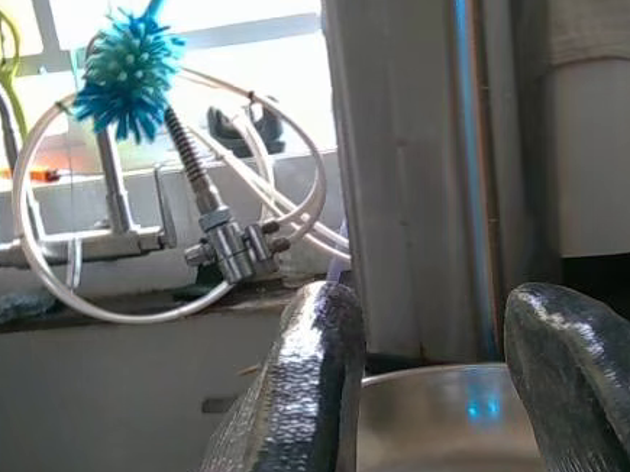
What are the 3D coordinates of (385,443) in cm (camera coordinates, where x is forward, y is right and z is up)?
(24.2, 3.0, -8.9)

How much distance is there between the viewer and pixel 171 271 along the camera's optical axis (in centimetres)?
61.0

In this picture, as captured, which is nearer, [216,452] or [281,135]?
[216,452]

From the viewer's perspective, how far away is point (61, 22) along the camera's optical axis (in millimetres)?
634

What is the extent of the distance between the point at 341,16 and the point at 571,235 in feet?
0.765

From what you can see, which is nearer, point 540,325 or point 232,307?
point 540,325

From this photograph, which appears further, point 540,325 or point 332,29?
point 332,29

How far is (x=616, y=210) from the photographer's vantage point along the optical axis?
1.347 ft

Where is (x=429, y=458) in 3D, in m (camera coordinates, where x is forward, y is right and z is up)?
(0.234, 0.047, -0.093)

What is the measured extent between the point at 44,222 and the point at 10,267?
0.188 ft

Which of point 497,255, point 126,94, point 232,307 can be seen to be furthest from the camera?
point 232,307

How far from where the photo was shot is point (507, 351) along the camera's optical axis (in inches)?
4.02

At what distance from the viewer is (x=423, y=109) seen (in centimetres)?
30.2

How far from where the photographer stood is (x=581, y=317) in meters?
0.073

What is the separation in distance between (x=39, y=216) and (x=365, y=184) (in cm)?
43.9

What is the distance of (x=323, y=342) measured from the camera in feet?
0.243

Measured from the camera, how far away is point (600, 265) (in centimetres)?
42.5

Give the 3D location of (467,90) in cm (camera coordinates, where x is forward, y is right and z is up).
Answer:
(29.3, 7.7, 7.4)

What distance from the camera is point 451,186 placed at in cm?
30.3

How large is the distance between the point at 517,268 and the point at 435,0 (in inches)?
5.73

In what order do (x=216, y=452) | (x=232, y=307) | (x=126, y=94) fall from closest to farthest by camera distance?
(x=216, y=452), (x=126, y=94), (x=232, y=307)

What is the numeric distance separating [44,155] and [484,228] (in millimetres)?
493

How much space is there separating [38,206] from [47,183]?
0.085 ft
